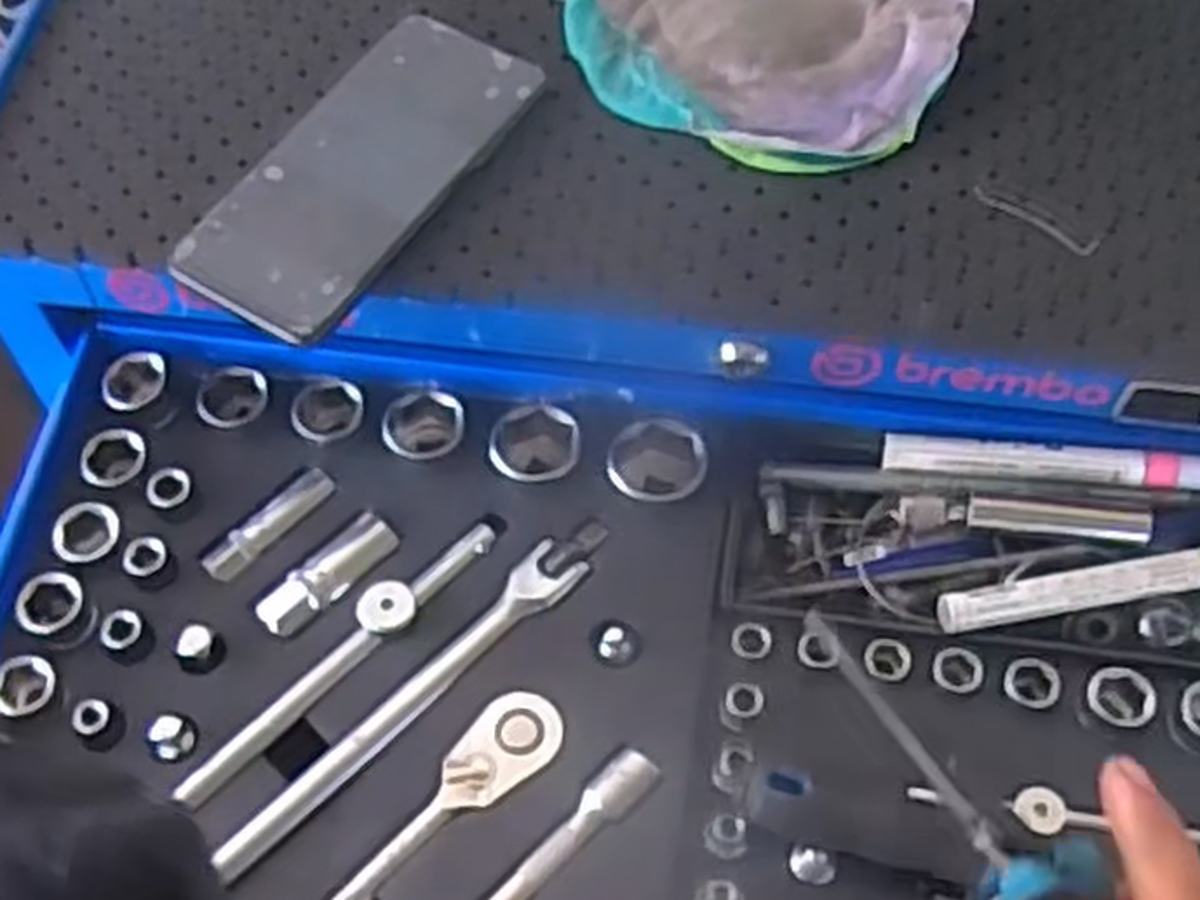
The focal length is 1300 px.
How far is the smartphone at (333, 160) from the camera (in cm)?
52.5
